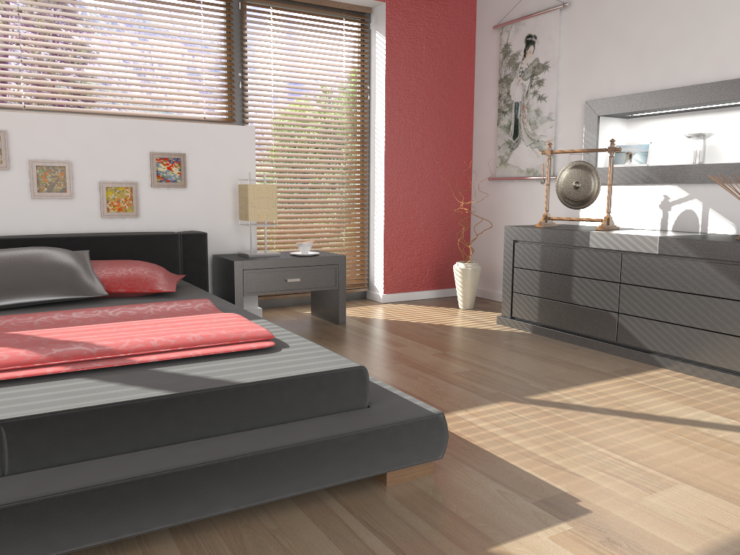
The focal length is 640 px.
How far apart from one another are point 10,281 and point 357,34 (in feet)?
9.75

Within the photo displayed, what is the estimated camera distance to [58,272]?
9.14 feet

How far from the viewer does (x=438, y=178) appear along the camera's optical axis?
4814 mm

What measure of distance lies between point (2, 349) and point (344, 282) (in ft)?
7.50

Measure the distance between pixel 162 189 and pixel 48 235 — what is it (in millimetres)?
685

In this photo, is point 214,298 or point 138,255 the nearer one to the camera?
point 214,298

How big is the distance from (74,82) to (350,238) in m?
2.04

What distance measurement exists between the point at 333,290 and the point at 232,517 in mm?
2404

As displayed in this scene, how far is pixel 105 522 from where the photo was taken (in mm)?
1364

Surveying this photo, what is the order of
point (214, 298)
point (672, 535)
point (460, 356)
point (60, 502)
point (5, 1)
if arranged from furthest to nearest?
point (5, 1), point (460, 356), point (214, 298), point (672, 535), point (60, 502)

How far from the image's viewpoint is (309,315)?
4197mm

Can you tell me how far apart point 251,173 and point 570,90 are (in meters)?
2.09

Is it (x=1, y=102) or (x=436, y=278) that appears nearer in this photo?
(x=1, y=102)

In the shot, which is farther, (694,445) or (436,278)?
(436,278)

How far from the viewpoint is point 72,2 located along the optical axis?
362 cm

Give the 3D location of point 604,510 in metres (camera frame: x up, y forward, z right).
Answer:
(-0.60, 1.64, 0.60)

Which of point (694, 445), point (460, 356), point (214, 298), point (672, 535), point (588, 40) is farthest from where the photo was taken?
point (588, 40)

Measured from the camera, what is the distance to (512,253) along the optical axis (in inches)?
151

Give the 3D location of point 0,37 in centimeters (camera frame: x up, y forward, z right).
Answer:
(130, 348, -201)

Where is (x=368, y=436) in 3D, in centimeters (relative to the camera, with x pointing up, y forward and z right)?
(-42, 169, 0)

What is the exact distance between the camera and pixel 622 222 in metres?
3.81

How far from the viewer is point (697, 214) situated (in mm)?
3403

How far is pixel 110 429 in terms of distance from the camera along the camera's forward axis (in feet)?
4.92
